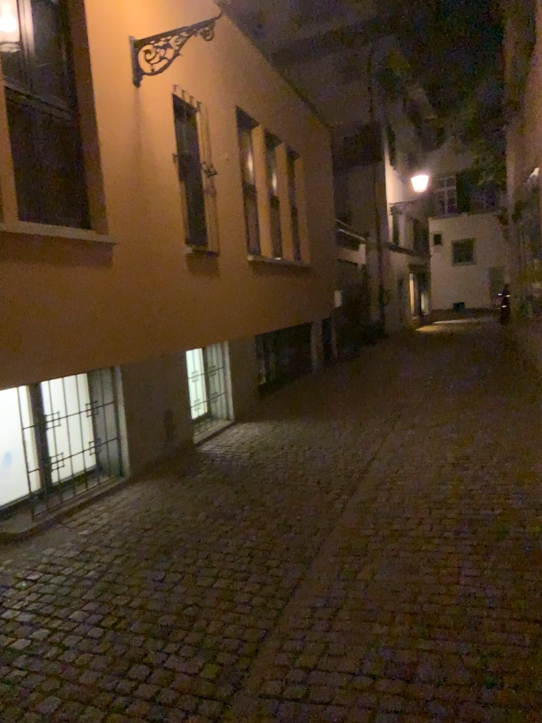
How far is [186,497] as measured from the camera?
4805 mm

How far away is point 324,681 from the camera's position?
2.47 meters

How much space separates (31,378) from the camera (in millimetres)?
4250

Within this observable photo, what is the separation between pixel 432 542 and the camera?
3.61 meters

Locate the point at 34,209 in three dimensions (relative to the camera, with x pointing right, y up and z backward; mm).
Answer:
(-1636, 1003, -4184)

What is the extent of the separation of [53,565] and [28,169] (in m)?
2.61

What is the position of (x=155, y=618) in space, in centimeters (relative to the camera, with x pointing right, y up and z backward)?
(-57, -132, -300)

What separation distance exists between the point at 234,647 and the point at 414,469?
267 centimetres

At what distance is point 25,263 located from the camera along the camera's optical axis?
4.14m

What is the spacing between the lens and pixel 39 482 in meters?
4.51

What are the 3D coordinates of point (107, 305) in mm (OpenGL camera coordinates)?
(-1332, 398, -4945)

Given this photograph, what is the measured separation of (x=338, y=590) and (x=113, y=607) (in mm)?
1176

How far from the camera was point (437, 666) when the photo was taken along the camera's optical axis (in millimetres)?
2451

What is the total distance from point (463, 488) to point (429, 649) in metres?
2.02

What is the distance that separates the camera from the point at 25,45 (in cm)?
411

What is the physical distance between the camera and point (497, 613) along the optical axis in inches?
110

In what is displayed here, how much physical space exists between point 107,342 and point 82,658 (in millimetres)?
2725

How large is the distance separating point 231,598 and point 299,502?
57.4 inches
